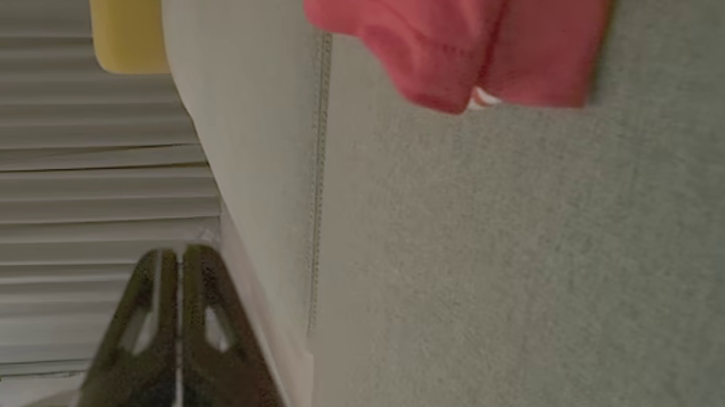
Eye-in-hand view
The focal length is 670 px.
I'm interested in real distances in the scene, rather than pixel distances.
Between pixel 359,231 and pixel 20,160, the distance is 12 ft.
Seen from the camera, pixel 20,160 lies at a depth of 11 ft.
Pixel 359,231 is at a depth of 1 ft.
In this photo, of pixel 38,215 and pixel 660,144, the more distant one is pixel 38,215.
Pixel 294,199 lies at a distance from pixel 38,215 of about 11 ft.
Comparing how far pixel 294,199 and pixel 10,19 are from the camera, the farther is pixel 10,19.
